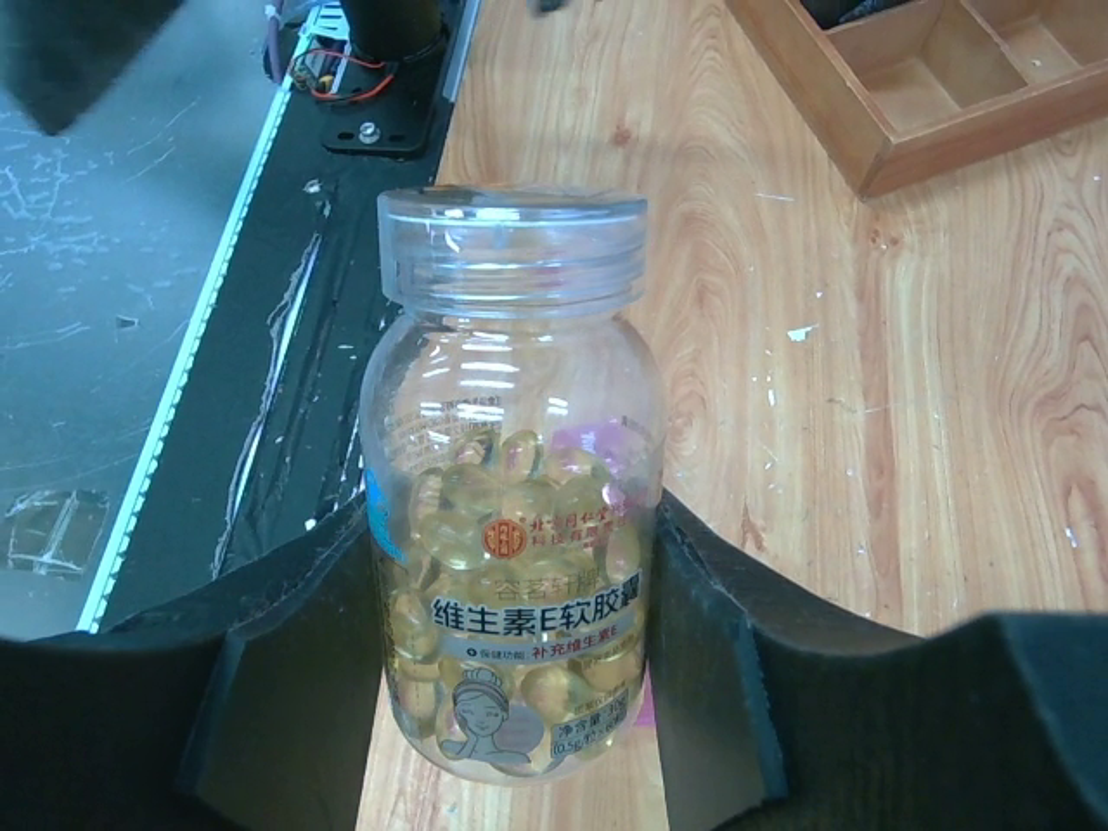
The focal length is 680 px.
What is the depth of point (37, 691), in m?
0.04
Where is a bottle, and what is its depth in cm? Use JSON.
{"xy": [513, 414], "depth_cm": 9.1}
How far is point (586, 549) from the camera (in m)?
0.10
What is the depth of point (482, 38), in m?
0.48
